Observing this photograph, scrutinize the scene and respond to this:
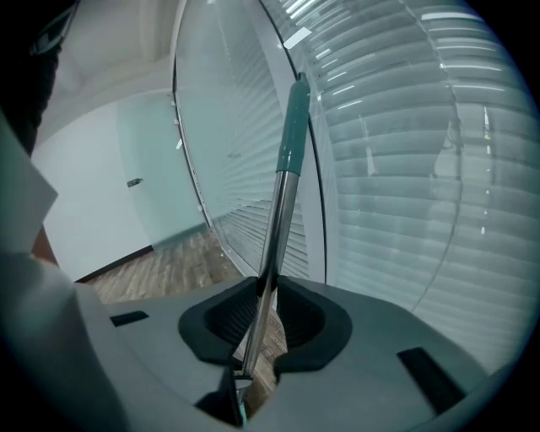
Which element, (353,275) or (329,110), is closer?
(329,110)

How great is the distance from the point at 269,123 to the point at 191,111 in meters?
0.706

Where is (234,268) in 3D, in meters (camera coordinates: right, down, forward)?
(-0.255, 0.407, 0.891)

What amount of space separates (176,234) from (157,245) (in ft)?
1.177

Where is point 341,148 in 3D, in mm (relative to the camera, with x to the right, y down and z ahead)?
(85, -76, 128)

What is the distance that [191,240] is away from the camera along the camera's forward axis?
5.265 ft

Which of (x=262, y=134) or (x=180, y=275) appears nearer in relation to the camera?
(x=262, y=134)

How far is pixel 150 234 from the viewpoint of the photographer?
148.3 centimetres

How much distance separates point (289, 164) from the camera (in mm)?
97

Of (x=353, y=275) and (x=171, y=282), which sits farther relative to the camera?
(x=171, y=282)

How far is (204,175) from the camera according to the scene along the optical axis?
74.2 cm

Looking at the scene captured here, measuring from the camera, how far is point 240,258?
852mm

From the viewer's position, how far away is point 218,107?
1.036 feet

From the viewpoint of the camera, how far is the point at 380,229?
0.122 metres

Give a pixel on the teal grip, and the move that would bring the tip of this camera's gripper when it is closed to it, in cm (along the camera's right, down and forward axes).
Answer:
(294,127), offset (2.9, -12.6, -1.2)

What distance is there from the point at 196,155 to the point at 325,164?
913 mm

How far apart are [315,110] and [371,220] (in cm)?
15.1

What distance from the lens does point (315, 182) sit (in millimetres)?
157
